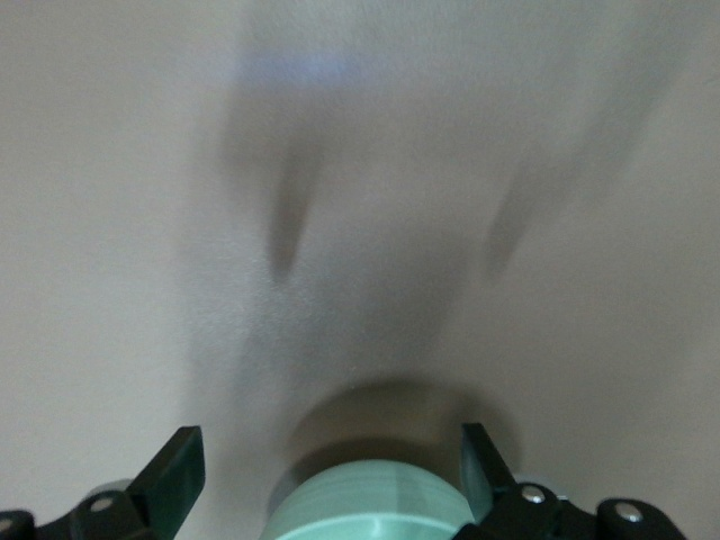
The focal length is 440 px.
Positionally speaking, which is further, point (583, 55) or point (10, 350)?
point (10, 350)

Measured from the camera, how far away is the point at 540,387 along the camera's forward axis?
226 mm

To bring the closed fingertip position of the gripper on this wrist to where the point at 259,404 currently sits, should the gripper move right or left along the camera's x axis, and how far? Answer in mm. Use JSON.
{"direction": "left", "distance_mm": 44}

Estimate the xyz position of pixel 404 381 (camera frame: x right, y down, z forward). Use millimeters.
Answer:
(21, 57, 224)

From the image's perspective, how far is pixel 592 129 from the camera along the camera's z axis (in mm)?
172

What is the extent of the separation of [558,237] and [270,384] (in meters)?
0.156

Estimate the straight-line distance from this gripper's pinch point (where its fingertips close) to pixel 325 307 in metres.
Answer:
0.060

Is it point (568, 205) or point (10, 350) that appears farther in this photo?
point (10, 350)

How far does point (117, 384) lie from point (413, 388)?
15.4 centimetres

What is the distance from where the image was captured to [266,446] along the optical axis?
24.3 cm

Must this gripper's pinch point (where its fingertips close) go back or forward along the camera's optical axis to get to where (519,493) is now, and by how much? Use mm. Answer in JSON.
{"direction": "back", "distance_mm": 59}

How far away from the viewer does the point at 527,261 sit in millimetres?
196

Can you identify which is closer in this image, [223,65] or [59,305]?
[223,65]

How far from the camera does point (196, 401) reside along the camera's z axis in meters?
0.229

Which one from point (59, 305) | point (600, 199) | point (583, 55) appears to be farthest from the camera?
point (59, 305)

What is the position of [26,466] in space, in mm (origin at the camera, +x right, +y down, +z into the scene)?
(-195, 113, 250)

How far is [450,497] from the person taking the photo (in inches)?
8.45

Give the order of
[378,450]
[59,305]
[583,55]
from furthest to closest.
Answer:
[378,450]
[59,305]
[583,55]

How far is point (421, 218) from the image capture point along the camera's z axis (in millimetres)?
187

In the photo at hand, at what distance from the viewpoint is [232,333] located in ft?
0.694

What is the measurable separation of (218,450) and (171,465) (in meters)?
0.132

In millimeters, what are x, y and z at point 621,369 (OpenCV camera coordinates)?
(132, 50, 221)

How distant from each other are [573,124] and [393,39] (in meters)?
0.078

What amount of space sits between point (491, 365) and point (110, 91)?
0.206 meters

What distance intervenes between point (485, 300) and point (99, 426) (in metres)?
0.217

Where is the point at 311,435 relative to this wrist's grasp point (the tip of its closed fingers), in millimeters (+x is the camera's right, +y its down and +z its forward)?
(-18, 31, 76)

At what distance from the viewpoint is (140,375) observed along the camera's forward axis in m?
0.222
